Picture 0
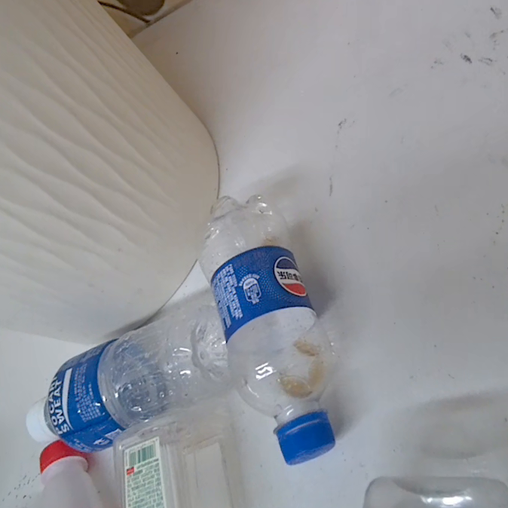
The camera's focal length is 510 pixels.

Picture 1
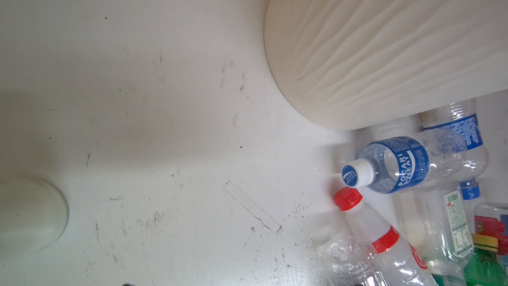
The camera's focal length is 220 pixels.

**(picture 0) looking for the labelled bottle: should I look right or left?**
Left.

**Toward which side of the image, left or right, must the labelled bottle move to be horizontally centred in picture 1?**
Left.

